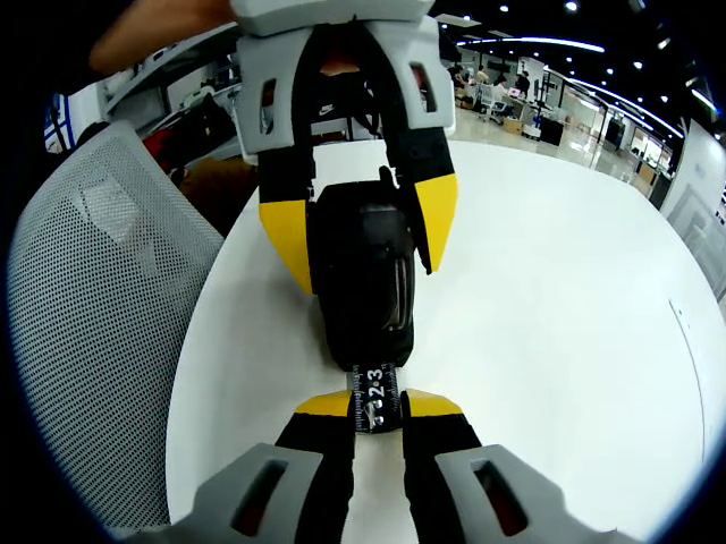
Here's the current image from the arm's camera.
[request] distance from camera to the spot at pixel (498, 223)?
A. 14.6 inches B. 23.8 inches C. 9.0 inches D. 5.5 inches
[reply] C
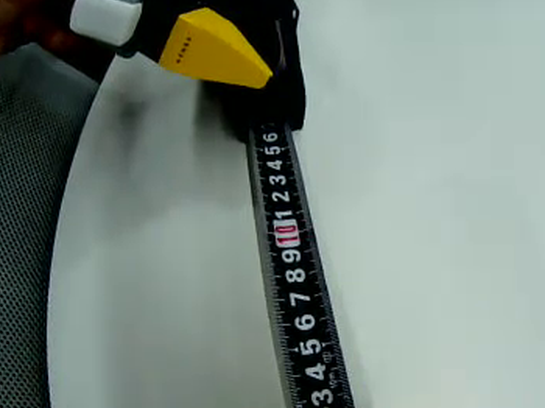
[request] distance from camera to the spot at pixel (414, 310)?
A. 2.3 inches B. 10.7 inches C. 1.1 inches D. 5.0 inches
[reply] D
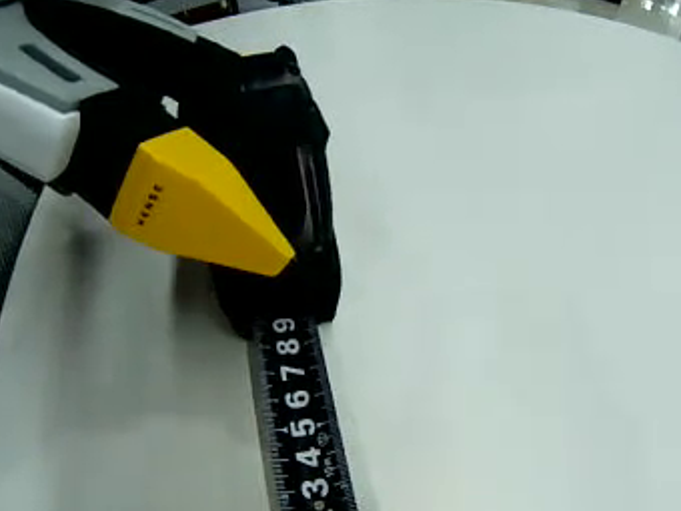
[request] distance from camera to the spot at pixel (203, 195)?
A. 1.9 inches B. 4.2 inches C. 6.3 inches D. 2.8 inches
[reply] B
